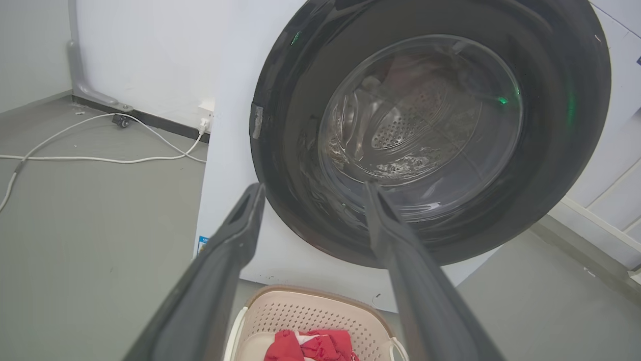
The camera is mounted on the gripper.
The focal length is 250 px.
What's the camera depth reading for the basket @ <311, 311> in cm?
About 53.2 cm
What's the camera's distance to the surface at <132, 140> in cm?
About 93.3 cm
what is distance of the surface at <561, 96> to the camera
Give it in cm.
About 30.7 cm
